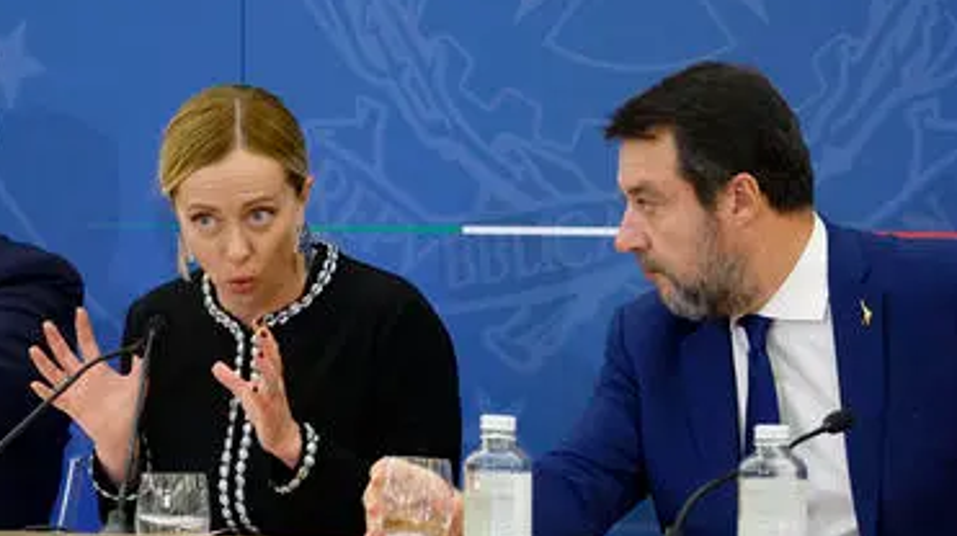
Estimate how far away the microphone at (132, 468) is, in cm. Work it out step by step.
Edges: (148, 321), (115, 533)
Actual span across the view ~ 32.9 cm
Apparent span = sqrt((148 - 115)**2 + (533 - 321)**2) = 215 px
Focal length ~ 4380 px
Distance = focal length * actual span / apparent span = 4380 * 32.9 / 215 = 670.2 cm
